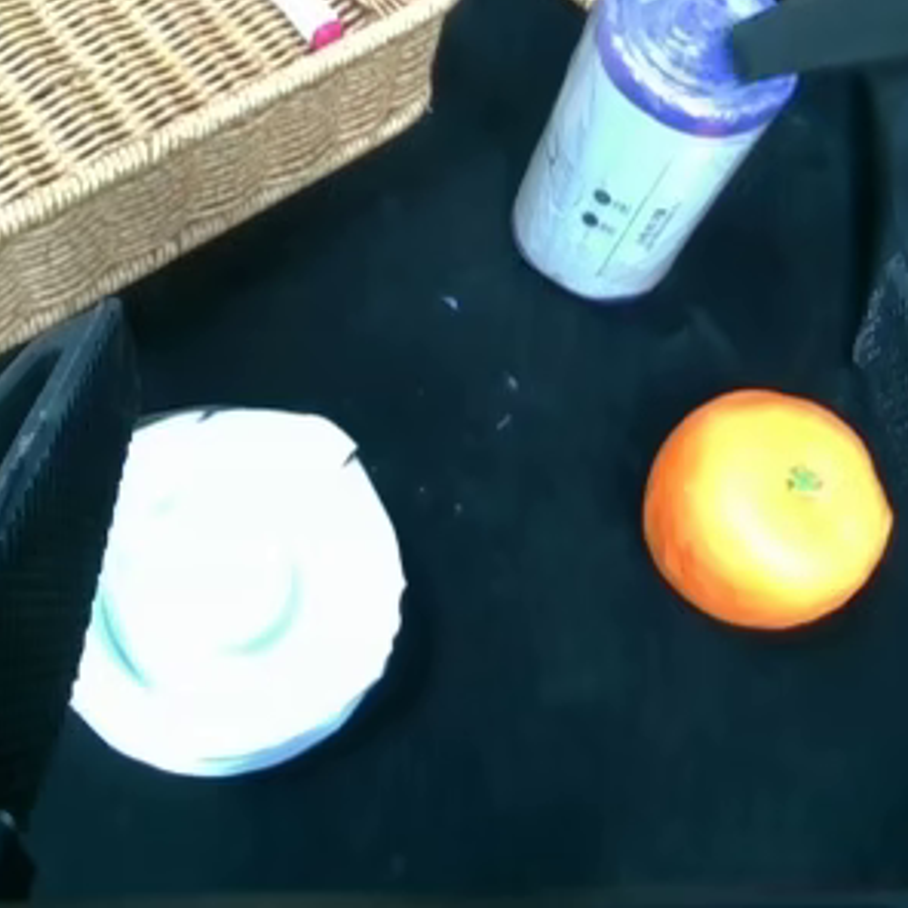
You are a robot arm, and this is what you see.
If you numbered the white lid and the orange @ (768, 519) from right to left, which would get number 1: the orange @ (768, 519) or the white lid?
the orange
Is the white lid the wrong answer to 'which is more to the right in this image, the white lid or the orange @ (768, 519)?'
yes
